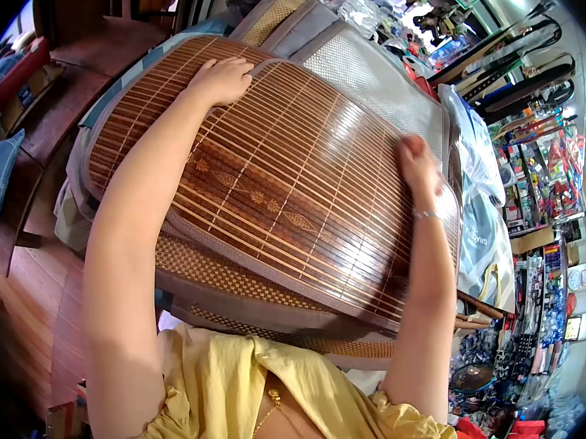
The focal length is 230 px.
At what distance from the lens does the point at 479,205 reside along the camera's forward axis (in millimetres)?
583

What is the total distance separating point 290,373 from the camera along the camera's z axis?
22.7 centimetres

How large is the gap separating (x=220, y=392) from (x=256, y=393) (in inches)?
1.64

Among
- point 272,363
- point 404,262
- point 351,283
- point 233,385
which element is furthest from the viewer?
point 404,262

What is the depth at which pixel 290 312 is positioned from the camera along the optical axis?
304 mm

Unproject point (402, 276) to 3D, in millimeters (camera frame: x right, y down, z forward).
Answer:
(185, 96, 340)

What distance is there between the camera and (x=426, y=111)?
56.9 centimetres

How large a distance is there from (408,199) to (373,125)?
17.5 centimetres

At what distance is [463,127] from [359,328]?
74.5cm

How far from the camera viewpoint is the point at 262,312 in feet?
0.999

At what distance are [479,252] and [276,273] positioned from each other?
2.226 feet

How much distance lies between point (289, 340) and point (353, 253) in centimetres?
18.1

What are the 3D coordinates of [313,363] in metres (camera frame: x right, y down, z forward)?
(0.027, 0.189, 0.250)

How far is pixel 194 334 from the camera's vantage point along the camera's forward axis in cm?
29.6

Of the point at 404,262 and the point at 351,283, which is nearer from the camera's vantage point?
the point at 351,283

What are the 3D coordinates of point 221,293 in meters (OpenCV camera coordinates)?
(-0.097, 0.101, 0.284)

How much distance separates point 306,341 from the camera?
342mm

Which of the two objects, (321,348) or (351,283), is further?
(321,348)

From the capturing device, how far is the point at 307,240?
0.292m

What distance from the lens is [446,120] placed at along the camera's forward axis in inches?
23.03

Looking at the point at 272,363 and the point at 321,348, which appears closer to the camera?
the point at 272,363

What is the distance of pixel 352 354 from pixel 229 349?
0.255 m

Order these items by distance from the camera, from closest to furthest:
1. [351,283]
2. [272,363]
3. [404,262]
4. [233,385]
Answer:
[233,385] < [272,363] < [351,283] < [404,262]
